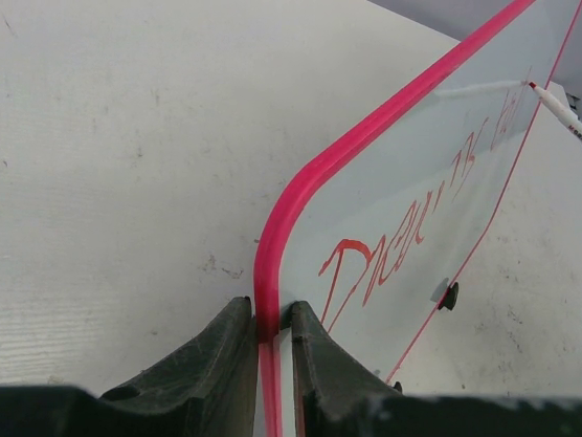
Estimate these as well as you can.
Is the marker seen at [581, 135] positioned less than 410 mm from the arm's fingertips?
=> Yep
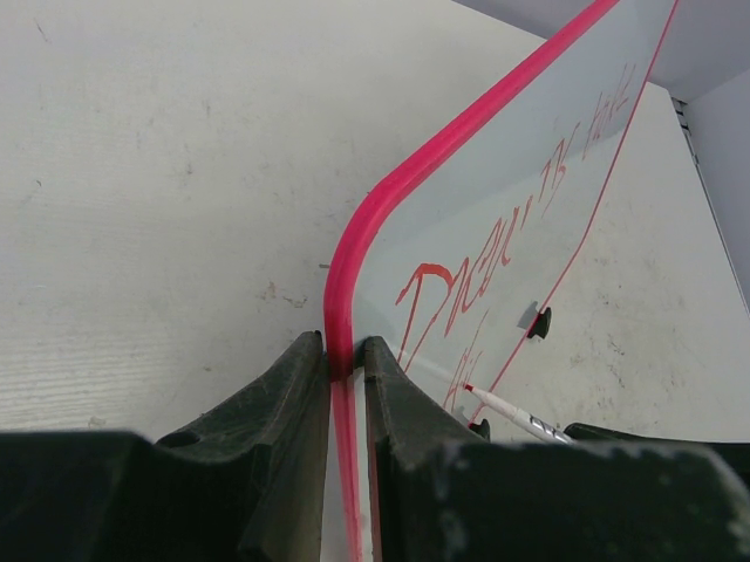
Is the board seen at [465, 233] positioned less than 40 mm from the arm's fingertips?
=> Nope
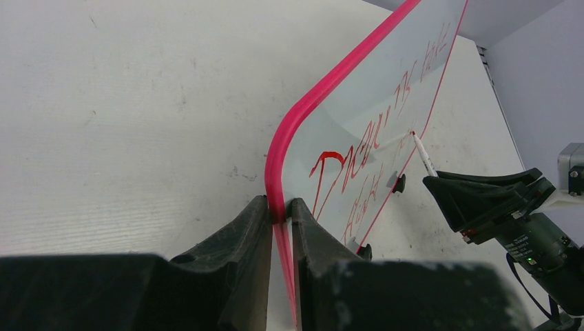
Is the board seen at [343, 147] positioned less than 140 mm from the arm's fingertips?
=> Yep
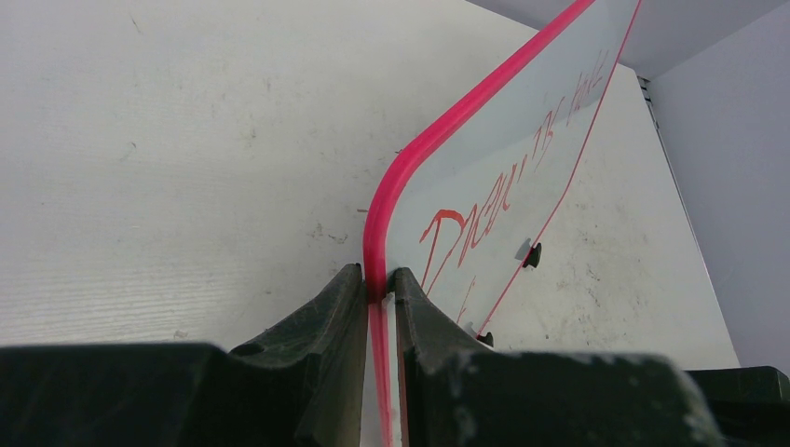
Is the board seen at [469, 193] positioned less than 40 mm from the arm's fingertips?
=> Nope
